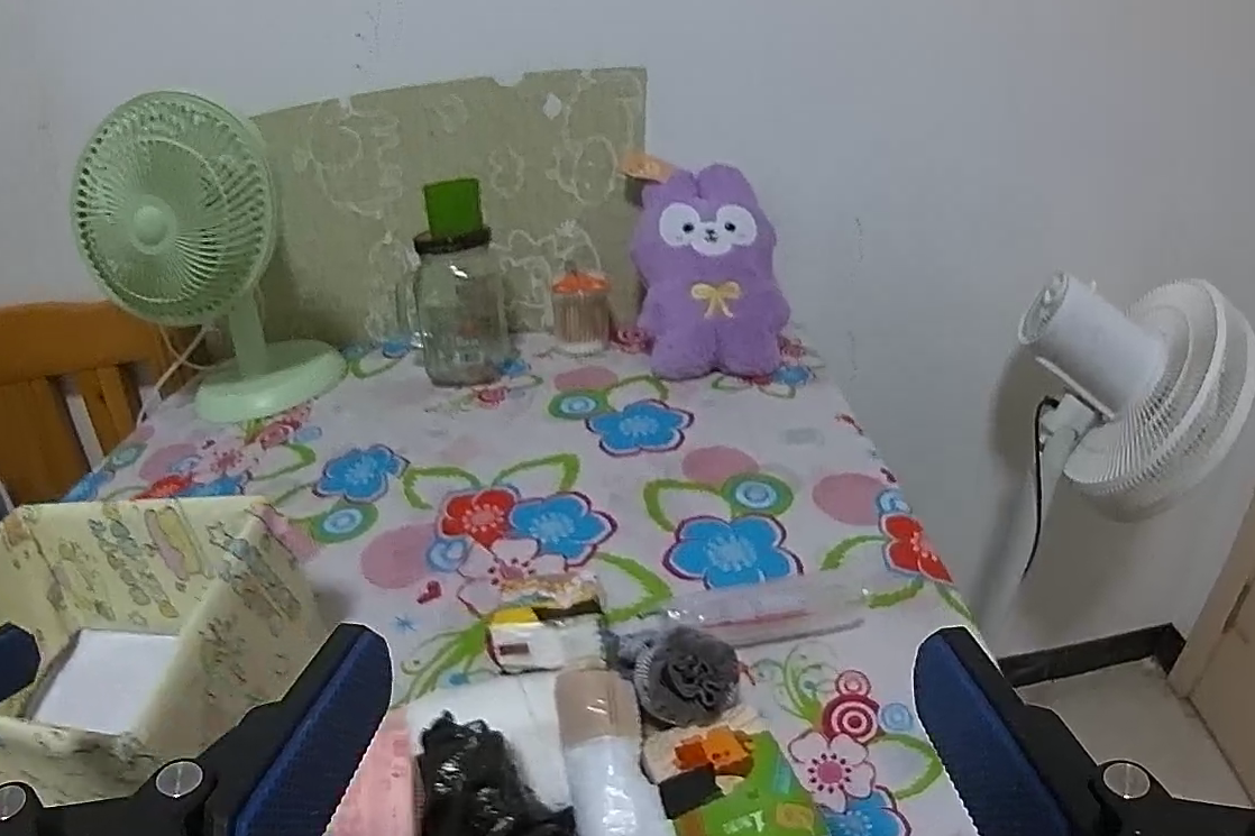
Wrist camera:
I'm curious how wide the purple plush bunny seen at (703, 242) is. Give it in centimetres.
12.1 cm
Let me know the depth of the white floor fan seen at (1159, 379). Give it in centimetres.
57.7 cm
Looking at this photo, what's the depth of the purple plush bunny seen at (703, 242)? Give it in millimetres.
615 mm
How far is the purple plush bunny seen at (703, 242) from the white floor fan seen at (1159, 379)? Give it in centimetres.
49.6 cm
